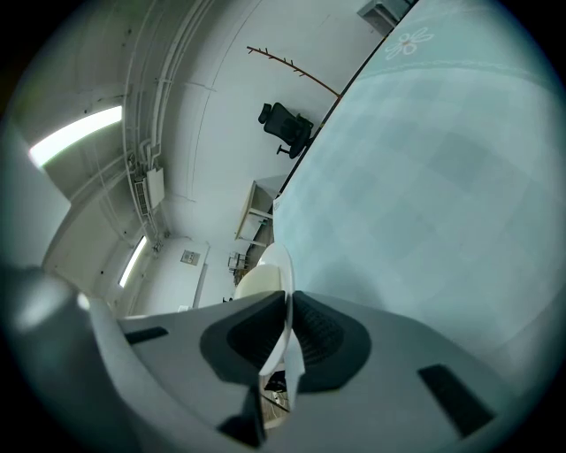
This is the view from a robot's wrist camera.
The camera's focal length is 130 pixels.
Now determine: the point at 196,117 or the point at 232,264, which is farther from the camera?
The point at 232,264.
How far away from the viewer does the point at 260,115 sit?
1.8 m.
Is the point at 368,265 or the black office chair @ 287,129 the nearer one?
The point at 368,265.
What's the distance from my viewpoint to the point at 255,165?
2.6 m.
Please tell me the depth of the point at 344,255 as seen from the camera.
0.2 m.
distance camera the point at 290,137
2.0 m.
